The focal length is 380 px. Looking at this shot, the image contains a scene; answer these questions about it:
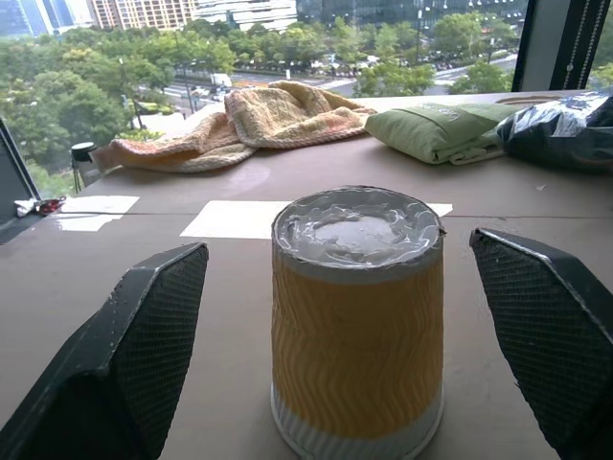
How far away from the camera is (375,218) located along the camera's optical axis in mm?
119

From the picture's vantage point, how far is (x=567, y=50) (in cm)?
74.6

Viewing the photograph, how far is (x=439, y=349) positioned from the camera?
120 millimetres

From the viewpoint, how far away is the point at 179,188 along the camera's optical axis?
0.346 m

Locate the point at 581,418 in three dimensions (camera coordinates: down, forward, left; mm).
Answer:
(31, 61, -46)

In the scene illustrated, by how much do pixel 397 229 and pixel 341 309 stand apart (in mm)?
30

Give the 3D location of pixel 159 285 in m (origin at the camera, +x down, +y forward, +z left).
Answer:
(0.010, 0.072, 0.028)

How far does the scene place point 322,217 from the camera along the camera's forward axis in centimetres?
12.1

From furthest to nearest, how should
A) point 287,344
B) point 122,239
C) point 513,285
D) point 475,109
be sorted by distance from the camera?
point 475,109
point 122,239
point 287,344
point 513,285

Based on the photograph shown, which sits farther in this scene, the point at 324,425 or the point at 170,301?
the point at 324,425

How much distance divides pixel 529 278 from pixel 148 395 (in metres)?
0.076

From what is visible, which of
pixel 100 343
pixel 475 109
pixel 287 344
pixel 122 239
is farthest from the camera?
pixel 475 109

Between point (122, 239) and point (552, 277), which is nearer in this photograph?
point (552, 277)

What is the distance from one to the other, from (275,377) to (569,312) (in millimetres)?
95

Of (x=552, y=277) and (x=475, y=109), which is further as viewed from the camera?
(x=475, y=109)

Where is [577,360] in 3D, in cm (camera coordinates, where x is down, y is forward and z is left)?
(2.2, 6.2, -4.5)

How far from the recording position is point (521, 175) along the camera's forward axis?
30.1 cm

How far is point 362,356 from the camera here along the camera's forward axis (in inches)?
4.12

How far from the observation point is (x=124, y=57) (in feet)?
3.349

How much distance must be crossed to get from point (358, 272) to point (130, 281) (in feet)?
0.172

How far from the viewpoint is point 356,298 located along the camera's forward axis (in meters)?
0.098

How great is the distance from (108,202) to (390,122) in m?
0.276

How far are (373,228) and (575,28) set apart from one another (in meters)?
0.880
